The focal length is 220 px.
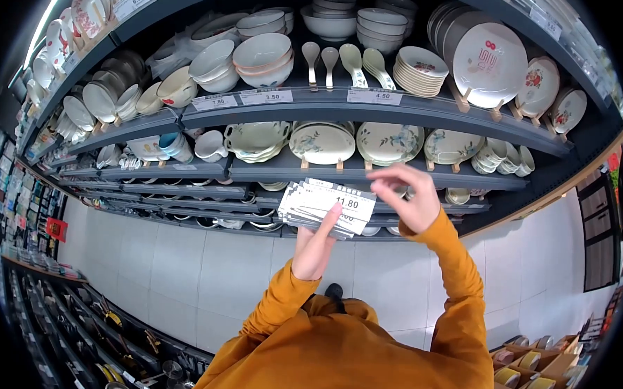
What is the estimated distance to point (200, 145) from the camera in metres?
0.66

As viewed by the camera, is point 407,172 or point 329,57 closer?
point 407,172

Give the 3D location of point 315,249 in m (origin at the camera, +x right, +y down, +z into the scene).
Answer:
(0.006, 0.074, 0.285)

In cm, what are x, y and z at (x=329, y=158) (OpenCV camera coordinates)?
(5.4, -10.5, 61.7)

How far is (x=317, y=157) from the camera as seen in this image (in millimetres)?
630

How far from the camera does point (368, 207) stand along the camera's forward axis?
0.29m

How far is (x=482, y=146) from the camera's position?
1.662ft

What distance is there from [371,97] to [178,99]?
39.9cm

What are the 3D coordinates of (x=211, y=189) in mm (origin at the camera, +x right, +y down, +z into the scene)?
(-429, -20, 846)

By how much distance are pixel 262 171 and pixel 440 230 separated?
0.55 m

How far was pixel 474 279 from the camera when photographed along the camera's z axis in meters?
0.29

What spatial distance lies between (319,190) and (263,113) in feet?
1.37

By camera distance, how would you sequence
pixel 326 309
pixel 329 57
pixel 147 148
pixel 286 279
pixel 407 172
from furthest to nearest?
pixel 147 148 > pixel 326 309 > pixel 329 57 > pixel 286 279 > pixel 407 172

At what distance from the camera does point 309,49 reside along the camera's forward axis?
0.38m

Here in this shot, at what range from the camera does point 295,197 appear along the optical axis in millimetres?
285

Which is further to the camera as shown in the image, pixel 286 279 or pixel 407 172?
pixel 286 279

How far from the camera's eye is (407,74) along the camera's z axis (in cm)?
32.0

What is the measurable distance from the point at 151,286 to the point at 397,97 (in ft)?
7.82

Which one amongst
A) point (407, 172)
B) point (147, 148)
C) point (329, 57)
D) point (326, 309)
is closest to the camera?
point (407, 172)

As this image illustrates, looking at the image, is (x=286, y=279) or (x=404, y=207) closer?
(x=404, y=207)

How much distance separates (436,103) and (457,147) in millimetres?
317

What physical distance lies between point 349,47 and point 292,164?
37.7 centimetres

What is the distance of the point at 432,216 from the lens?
0.26 m
